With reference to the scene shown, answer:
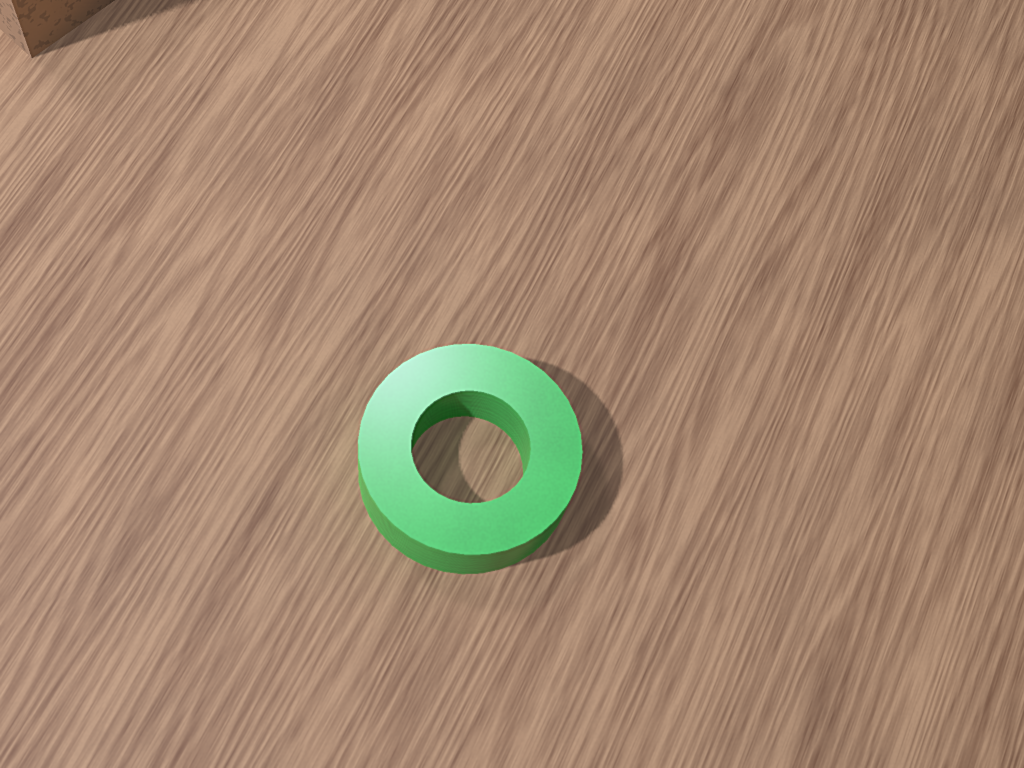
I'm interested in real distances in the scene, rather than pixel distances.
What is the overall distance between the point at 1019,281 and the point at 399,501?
208mm

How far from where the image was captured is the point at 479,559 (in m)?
0.361

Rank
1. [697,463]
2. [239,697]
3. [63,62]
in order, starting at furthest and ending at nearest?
[63,62] → [697,463] → [239,697]

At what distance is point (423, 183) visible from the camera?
0.420m

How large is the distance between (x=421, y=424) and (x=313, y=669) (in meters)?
0.071

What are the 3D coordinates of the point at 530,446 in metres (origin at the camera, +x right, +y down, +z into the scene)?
(0.005, 0.017, 0.370)

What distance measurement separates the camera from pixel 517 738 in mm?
358

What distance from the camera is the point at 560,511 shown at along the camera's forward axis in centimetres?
36.3

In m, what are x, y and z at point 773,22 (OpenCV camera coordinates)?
(0.086, -0.120, 0.458)

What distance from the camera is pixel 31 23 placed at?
0.412 meters

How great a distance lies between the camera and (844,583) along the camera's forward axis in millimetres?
384

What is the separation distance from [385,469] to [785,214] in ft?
0.507

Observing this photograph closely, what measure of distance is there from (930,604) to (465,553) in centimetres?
13.2

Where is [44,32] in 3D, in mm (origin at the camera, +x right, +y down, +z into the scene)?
(-142, -106, 419)

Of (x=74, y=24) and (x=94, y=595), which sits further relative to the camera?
(x=74, y=24)

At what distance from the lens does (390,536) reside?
1.210 ft

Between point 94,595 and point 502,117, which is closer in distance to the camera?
point 94,595

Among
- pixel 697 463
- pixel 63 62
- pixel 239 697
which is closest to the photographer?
pixel 239 697

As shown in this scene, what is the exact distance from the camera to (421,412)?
1.214 ft

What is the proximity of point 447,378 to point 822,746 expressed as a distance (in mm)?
139

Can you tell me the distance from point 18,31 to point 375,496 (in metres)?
0.183

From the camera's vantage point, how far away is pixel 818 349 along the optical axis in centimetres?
41.1
